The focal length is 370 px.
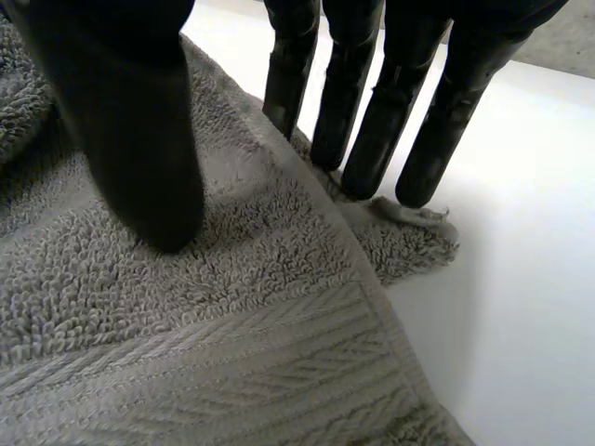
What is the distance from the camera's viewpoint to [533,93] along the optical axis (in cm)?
37.0

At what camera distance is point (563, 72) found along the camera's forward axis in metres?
0.45

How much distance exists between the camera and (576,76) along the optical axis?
446mm

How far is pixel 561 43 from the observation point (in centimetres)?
45.9

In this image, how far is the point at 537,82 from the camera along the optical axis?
0.41 metres
